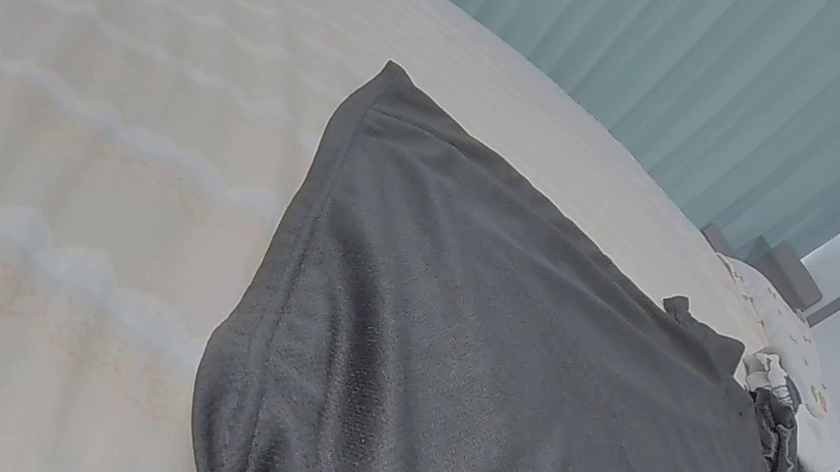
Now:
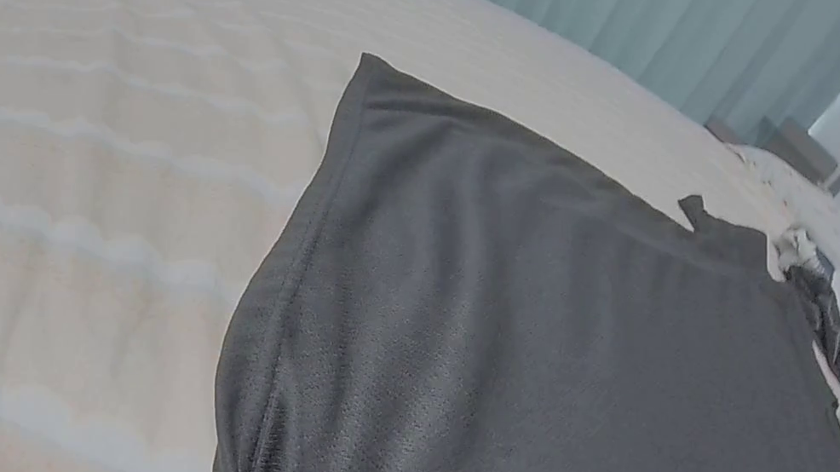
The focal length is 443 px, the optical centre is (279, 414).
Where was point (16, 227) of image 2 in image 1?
out of view
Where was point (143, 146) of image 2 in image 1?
[87, 104]
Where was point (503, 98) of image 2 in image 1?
[513, 152]
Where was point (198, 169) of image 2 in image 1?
[139, 144]
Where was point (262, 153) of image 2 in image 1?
[222, 142]
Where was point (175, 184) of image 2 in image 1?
[104, 155]
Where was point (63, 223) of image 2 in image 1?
out of view
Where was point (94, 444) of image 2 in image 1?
out of view
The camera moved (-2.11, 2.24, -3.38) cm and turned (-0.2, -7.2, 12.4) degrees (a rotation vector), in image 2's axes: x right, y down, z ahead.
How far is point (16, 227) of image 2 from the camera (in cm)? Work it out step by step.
In image 1: out of view, so can't triangulate
Estimated depth ≈ 17.0 cm
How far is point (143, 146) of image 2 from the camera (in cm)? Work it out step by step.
In image 1: (87, 104)
Lens distortion: too large to triangulate
Estimated depth ≈ 21.2 cm
